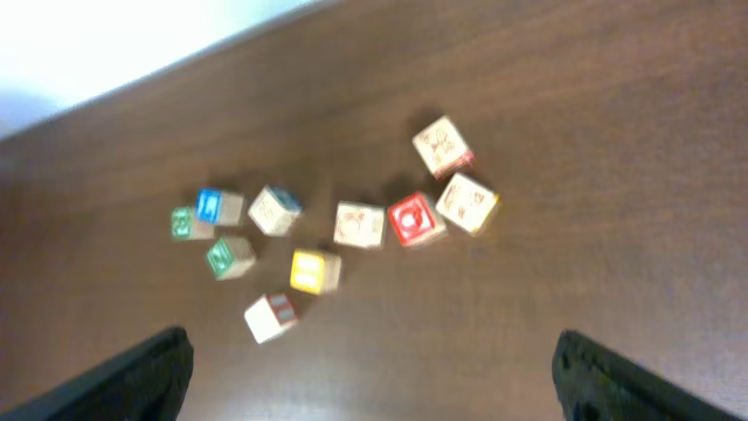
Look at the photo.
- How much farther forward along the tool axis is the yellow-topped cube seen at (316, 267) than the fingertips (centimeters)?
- Approx. 19.4 cm.
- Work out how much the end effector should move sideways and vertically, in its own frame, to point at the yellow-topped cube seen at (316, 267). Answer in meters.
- 0.046 m left; 0.103 m down.
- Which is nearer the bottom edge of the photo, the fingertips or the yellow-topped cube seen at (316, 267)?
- The fingertips.
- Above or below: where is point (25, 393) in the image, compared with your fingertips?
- Below.
